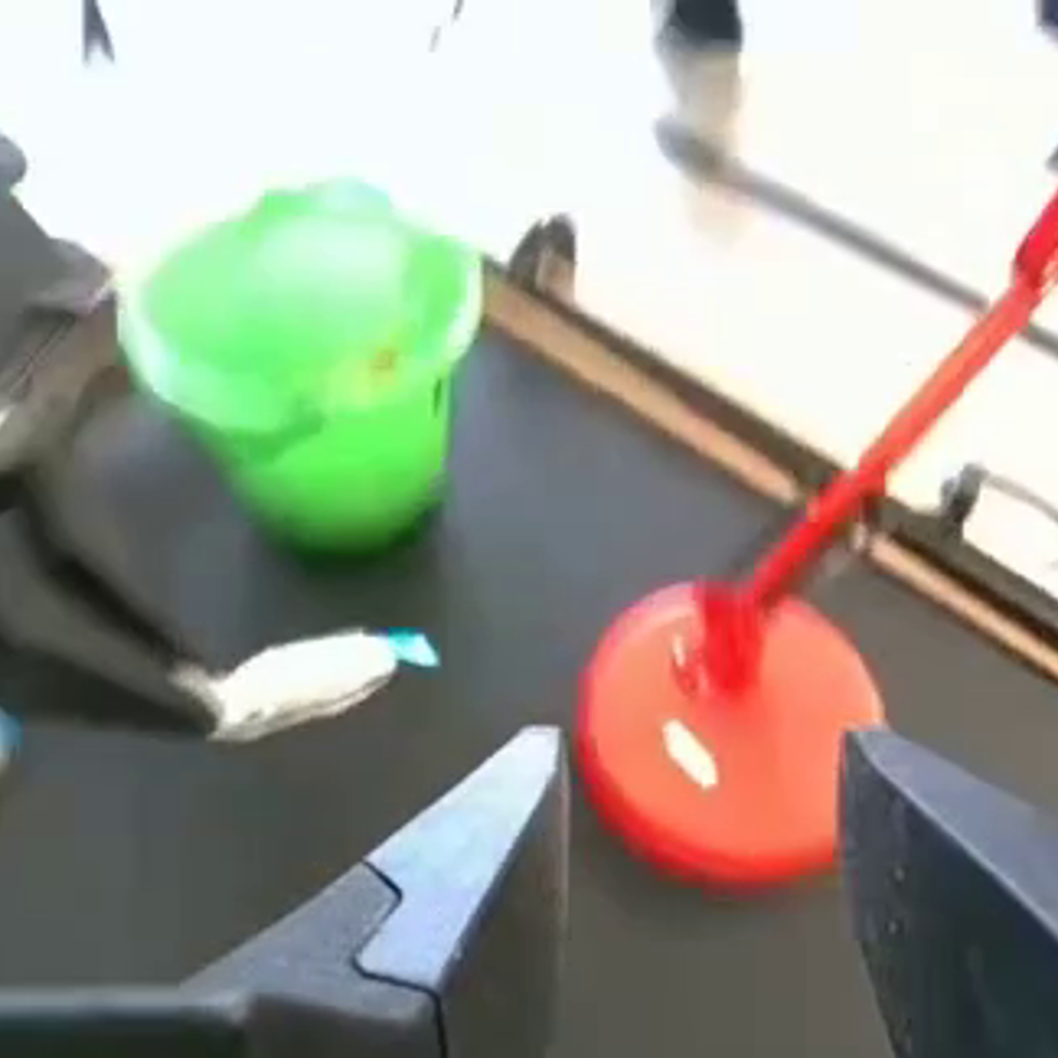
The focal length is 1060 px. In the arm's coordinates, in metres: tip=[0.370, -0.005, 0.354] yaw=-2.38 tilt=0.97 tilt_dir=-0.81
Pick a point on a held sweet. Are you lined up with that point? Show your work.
Held sweet: at (311, 680)
Going straight down, the gripper lands: below the image
Gap right in the image ≈ -0.088 m
Gap up in the image ≈ 0.088 m
Image right, in the arm's axes = (cos(yaw), sin(yaw)) = (cos(-2.38), sin(-2.38)) = (-0.724, -0.690)
Image up, in the arm's axes = (-sin(yaw), cos(yaw)) = (0.690, -0.724)
Move = gap right × image right + gap up × image up = -0.088 × (-0.724, -0.690) + 0.088 × (0.690, -0.724) = (0.124, -0.003) m
New position = tip + move = (0.370, -0.005) + (0.124, -0.003) = (0.494, -0.008) m
Length of the move = √(0.124² + (-0.003)²) = 0.124 m
Lined up (within 0.02 m)? 0.124 ≥ 0.02, so no
